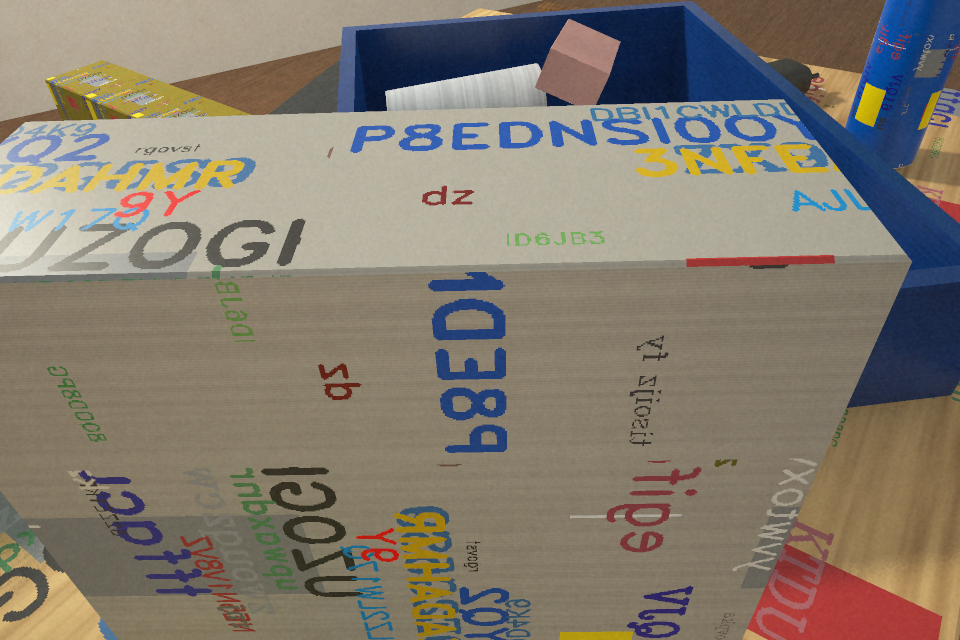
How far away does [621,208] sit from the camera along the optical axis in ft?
0.39

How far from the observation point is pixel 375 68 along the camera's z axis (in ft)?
1.96

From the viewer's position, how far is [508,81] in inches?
19.62

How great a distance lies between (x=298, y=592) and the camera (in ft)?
0.56

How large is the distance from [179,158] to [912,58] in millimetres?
500

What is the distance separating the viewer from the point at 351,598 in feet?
0.57

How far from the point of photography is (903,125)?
1.627ft

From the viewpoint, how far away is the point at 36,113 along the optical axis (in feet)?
8.34

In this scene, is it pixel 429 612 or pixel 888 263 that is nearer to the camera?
pixel 888 263

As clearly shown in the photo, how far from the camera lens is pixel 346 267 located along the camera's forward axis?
10.9 centimetres

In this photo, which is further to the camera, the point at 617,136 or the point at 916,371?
the point at 916,371

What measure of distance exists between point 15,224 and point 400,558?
0.336ft

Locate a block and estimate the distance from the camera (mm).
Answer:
(578, 64), 463 mm

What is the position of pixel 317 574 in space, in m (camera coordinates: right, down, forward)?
(-0.038, 0.060, 0.166)

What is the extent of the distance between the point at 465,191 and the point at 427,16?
327.1 centimetres

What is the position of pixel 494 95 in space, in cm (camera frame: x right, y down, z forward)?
(1.0, -15.9, 49.5)

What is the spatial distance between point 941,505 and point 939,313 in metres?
0.08

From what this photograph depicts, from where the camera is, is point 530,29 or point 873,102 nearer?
point 873,102
